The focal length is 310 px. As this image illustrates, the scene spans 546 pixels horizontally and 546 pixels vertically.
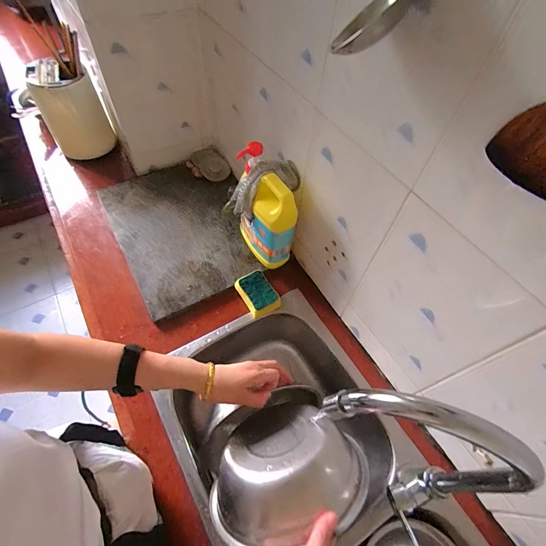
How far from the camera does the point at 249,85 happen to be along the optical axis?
82.3 centimetres

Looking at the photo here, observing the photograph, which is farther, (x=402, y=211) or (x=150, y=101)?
(x=150, y=101)

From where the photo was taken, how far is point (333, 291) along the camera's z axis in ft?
2.187

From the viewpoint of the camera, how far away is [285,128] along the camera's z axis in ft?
1.953

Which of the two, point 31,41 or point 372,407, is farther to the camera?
point 31,41

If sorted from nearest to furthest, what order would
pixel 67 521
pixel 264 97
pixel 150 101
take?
pixel 67 521
pixel 264 97
pixel 150 101

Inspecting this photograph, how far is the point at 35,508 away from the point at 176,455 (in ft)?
1.090

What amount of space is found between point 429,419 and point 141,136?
91.2 cm

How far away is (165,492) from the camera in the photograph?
506 mm

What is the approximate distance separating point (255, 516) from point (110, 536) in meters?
0.165

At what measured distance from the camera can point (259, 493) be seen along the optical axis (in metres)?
0.413

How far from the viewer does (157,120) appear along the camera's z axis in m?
0.833

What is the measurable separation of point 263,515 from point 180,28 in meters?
0.924

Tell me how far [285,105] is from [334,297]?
1.266ft

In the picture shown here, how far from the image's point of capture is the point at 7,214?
63.04 inches

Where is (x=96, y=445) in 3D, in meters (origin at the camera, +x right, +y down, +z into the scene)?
(-0.246, 0.240, 0.439)

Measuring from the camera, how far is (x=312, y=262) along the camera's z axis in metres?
0.680

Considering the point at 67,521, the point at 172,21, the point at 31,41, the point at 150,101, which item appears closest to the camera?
the point at 67,521

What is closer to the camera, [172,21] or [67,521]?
[67,521]

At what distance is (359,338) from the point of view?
25.62 inches

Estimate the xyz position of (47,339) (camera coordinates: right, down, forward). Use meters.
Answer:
(-0.264, 0.078, 0.368)

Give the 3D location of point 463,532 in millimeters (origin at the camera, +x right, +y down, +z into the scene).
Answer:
(324, 441, 535)

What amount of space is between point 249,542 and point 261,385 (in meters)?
0.186
